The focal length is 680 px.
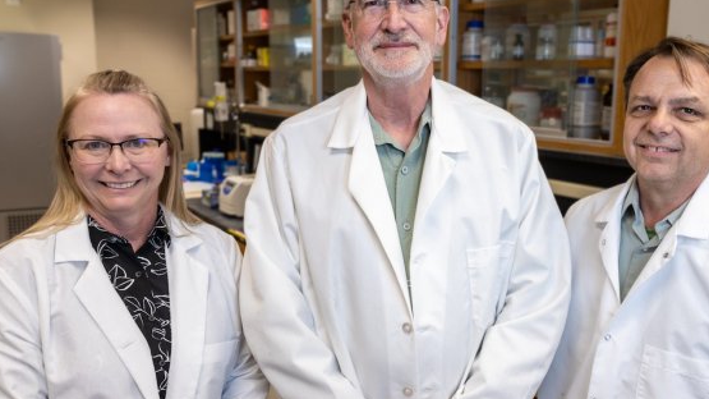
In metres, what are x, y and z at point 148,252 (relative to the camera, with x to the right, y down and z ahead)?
(-0.38, 0.10, 1.28)

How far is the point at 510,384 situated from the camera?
3.95ft

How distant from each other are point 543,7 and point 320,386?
6.87ft

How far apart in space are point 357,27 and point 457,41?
173 cm

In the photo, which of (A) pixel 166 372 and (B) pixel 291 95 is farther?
(B) pixel 291 95

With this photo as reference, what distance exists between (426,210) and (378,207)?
9 centimetres

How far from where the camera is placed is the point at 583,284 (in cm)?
129

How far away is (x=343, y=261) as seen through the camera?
4.17 feet

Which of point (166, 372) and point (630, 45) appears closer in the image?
point (166, 372)

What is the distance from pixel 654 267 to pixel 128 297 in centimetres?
92

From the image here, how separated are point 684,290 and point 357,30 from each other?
0.77 m

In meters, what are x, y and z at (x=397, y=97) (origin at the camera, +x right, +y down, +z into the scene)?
(0.09, -0.20, 1.35)

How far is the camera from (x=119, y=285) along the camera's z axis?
122 cm

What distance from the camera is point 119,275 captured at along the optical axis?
122cm

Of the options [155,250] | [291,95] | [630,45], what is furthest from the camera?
[291,95]

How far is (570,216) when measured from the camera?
4.60 ft

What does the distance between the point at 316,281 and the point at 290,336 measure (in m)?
0.11

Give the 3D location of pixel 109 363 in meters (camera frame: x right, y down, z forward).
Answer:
(-0.40, 0.27, 1.15)

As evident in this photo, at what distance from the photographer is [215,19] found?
5.65 metres

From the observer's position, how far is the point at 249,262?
1.29 m

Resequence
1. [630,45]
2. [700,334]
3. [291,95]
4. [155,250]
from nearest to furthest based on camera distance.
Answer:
1. [700,334]
2. [155,250]
3. [630,45]
4. [291,95]

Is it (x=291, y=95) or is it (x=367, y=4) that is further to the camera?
(x=291, y=95)

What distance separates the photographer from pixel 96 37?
6.47 metres
